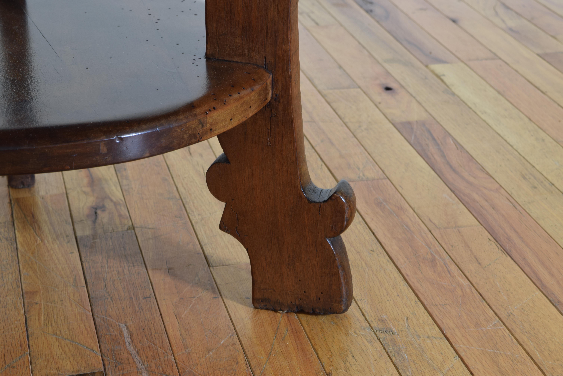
What's the z-distance of the carved scalloped foot at 284,222 from the camera? Use cm. Tell me briefly. Looks like 97.8 cm.
Would you say point 117,124 lies more than 100 cm from where the camera is? Return a boolean. False
Estimate the distance from the camera to point 537,272. Use cm. Tell me briefly. Approximately 109.5 cm.
What is the distance between point 270,263 and the carved scalloped foot at 284,222, measured point to point? Use cm. Answer in a sentence. That's roughly 5.7 cm.
From this vantage point, how far off is point 61,34? Use cm. Tell me briefly. Approximately 89.2 cm.
What's the depth of point 270,263 in this frame? Use cm. Answer in a sentence. It's about 100.8 cm away.
